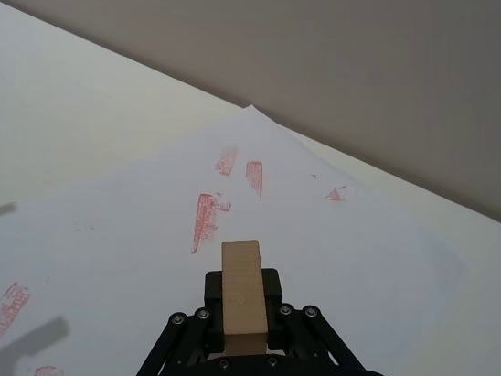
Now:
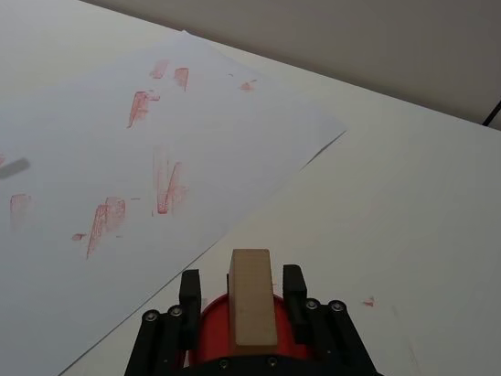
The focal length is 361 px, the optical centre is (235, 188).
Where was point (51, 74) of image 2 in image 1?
[94, 160]
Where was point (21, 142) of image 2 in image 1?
[53, 268]
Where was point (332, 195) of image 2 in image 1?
out of view
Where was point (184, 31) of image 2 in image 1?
[251, 107]
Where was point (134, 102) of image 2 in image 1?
[199, 210]
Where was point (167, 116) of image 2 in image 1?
[241, 237]
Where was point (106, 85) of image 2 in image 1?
[162, 181]
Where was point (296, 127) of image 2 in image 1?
[403, 264]
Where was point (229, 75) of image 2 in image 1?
[311, 177]
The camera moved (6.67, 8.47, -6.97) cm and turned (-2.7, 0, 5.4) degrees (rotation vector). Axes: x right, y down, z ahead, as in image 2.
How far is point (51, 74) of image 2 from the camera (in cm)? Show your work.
Match in image 1: (94, 160)
Lens distortion: small
With the camera's turn undone = (94, 160) rotated by (2.7, 0, -5.4) degrees = (91, 156)
Parallax in y = 156 - 74 = 82 px
Pixels from centre = 156 - 188 = -32 px
Depth = (focal length * move down - pixels from centre * move ahead) / parallax = (361 * 8.47 - (-32) * (-6.97)) / 82 = (3057.67 - 223.04) / 82 = 2834.63 / 82 = 34.6 cm
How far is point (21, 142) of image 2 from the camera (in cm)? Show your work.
Match in image 1: (53, 268)
Lens distortion: small
With the camera's turn undone = (53, 268) rotated by (2.7, 0, -5.4) degrees = (62, 267)
Parallax in y = 267 - 142 = 125 px
Pixels from centre = 267 - 188 = 79 px
Depth = (focal length * move down - pixels from centre * move ahead) / parallax = (361 * 8.47 - 79 * (-6.97)) / 125 = (3057.67 - (-550.63)) / 125 = 3608.3 / 125 = 28.9 cm
